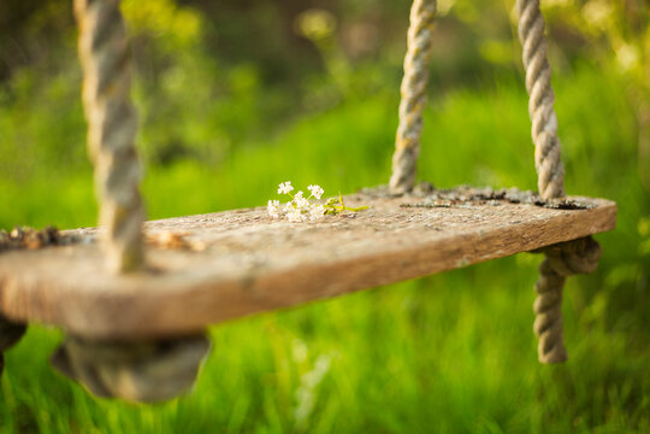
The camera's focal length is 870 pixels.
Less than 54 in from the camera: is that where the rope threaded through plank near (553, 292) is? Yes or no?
yes
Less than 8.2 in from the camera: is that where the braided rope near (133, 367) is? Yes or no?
no
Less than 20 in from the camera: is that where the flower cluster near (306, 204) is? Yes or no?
no
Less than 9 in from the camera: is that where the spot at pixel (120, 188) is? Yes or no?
no
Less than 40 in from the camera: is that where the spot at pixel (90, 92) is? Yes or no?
yes
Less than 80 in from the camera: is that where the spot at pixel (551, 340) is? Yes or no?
yes
